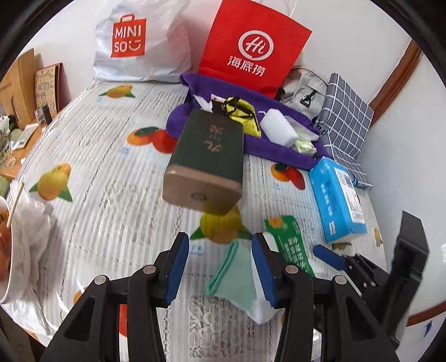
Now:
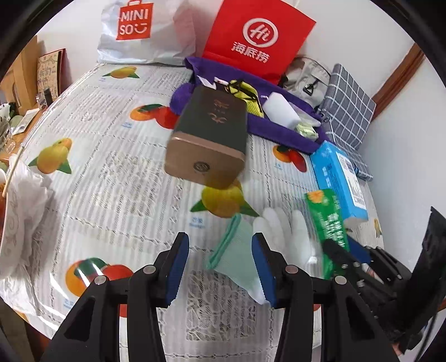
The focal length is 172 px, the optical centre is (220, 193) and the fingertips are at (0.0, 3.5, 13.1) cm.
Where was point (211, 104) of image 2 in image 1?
[206, 131]
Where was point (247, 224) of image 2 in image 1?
[245, 249]
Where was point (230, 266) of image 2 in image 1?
[229, 290]
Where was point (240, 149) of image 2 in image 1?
[236, 179]
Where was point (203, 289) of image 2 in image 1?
[204, 312]
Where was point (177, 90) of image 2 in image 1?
[173, 112]
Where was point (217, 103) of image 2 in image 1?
[213, 129]
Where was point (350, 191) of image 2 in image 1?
[348, 207]
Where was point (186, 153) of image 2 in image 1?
[182, 186]
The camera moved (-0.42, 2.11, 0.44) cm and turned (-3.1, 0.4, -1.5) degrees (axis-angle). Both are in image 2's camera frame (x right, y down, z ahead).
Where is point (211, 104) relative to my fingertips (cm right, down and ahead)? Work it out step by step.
Same point in image 1: (206, 131)
Lens distortion: too large to triangulate
Depth ≈ 18.6 cm
Right of the camera ≈ -1.1 cm
Down from the camera ≈ -10.6 cm
Offset = (right, down, depth) - fingertips = (-1.1, -10.6, 18.6) - (0.0, 3.5, 13.1) = (-1.1, -14.1, 5.5) cm
Is that point where the fingertips would close? no
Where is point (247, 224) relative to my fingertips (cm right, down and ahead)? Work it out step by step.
Same point in image 1: (245, 249)
Lens distortion: too large to triangulate
Depth ≈ 19.2 cm
Right of the camera ≈ 3.2 cm
Down from the camera ≈ 3.5 cm
Offset = (right, down, depth) - fingertips = (3.2, 3.5, 19.2) - (0.0, 3.5, 13.1) = (3.2, 0.0, 6.1) cm
Is that point where the fingertips would close? no
